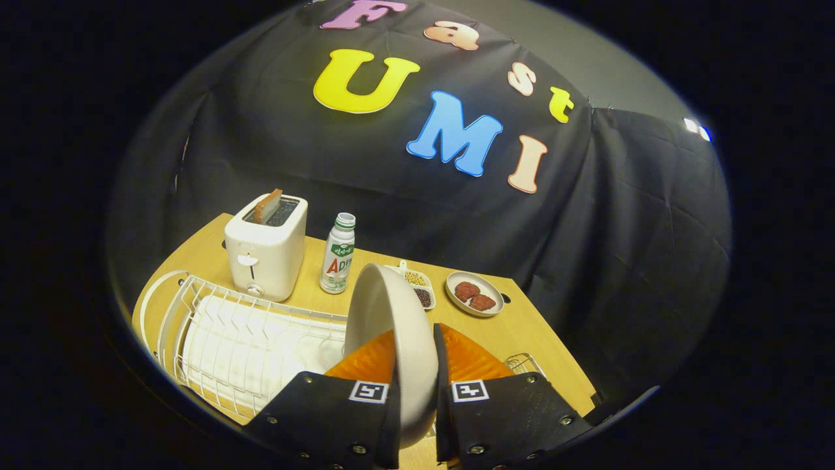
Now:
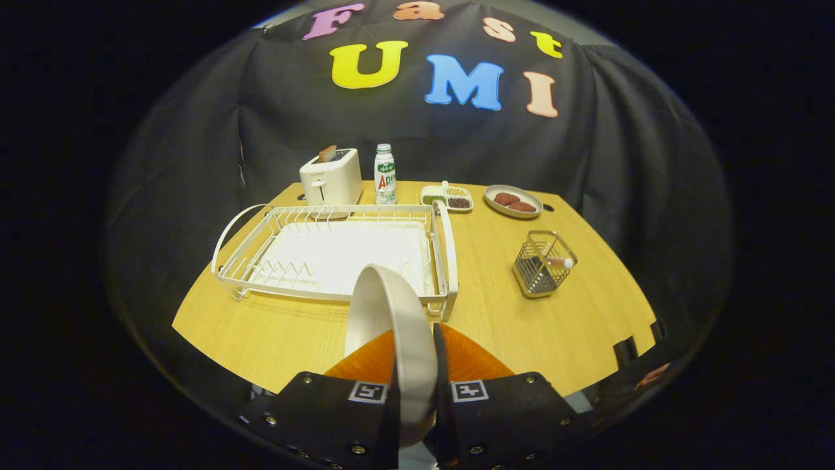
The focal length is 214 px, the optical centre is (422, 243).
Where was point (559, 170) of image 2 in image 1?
[517, 250]
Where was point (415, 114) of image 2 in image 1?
[389, 163]
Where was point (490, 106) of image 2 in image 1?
[472, 171]
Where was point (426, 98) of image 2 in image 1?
[409, 146]
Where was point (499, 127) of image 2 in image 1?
[472, 197]
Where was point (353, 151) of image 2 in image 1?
[302, 207]
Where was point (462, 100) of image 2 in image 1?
[445, 158]
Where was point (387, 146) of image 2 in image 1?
[351, 221]
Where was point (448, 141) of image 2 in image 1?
[413, 204]
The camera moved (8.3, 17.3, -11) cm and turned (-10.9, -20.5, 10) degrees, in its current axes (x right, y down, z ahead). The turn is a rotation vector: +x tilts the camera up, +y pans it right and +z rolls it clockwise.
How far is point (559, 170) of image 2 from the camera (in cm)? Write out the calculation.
Match in image 1: (517, 250)
Lens distortion: too large to triangulate
Estimated depth ≈ 86.6 cm
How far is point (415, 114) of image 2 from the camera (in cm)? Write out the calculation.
Match in image 1: (389, 163)
Lens distortion: too large to triangulate
Estimated depth ≈ 72.7 cm
